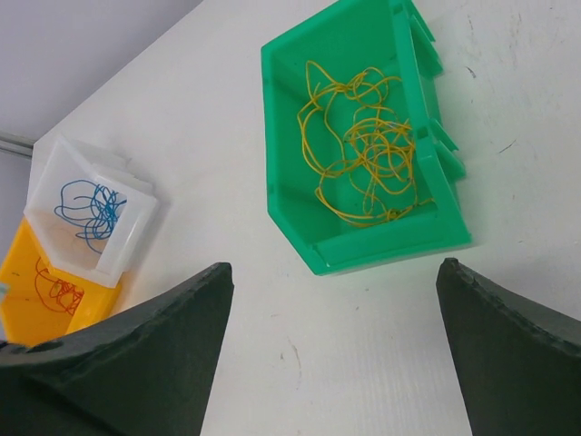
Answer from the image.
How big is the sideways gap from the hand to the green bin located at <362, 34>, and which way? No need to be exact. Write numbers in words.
right two centimetres
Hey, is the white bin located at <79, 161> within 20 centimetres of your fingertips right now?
no
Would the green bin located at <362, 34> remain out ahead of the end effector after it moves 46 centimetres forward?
no
